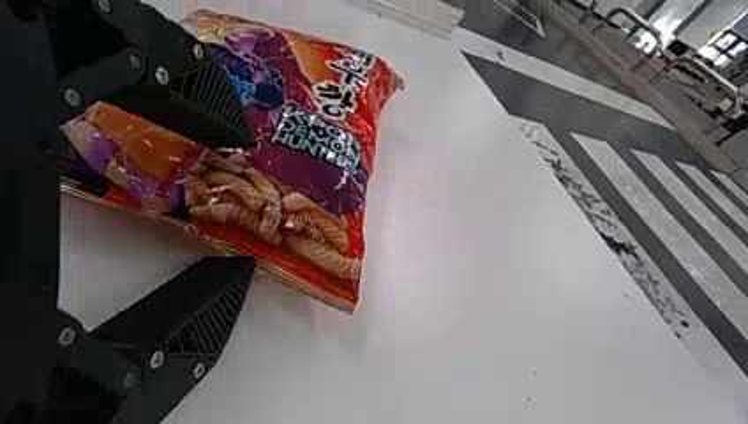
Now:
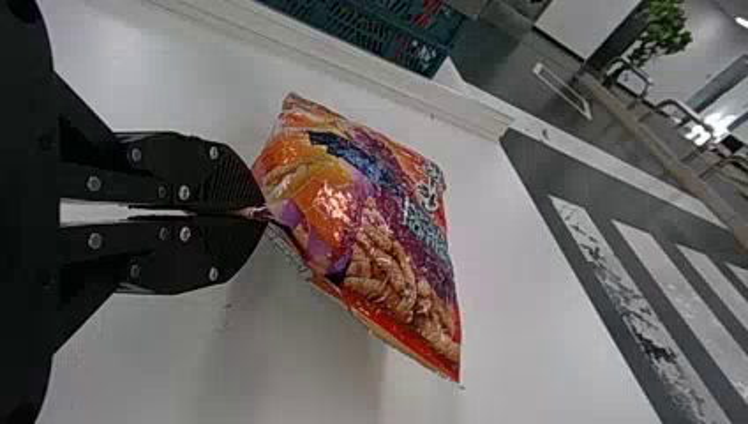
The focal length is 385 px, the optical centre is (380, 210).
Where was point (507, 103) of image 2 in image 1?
[459, 27]
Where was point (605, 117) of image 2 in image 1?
[558, 33]
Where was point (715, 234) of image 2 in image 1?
[665, 136]
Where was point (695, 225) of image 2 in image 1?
[648, 129]
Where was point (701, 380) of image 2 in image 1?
[656, 266]
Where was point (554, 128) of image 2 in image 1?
[509, 48]
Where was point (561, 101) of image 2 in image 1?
[515, 21]
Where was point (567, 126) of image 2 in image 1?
[521, 45]
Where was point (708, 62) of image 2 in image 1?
out of view
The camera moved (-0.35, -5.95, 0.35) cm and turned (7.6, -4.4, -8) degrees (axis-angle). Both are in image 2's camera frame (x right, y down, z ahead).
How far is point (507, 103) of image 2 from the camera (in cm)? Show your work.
Same point in image 1: (459, 27)
Lens distortion: small
With the camera's turn undone = (459, 27) rotated by (-7.6, 4.4, 8) degrees = (506, 97)
Parallax in y = 97 − 103 = -6 px, too small to triangulate
Depth by eye ≈ 368.8 cm
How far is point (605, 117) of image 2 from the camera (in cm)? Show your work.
Same point in image 1: (558, 33)
Lens distortion: small
With the camera's turn undone = (558, 33) rotated by (-7.6, 4.4, 8) degrees = (605, 113)
Parallax in y = 113 − 117 = -4 px, too small to triangulate
Depth by eye ≈ 607.3 cm
